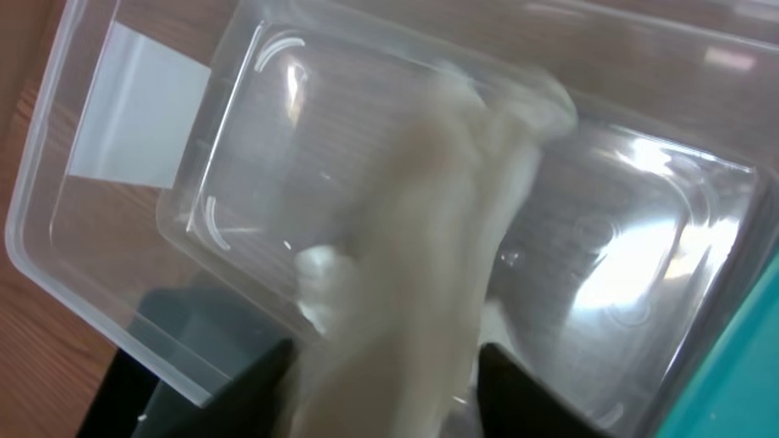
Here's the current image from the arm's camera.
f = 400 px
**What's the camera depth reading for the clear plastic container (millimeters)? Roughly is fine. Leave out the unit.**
261

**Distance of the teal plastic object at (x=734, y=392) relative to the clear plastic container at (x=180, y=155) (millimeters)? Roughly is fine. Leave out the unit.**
331

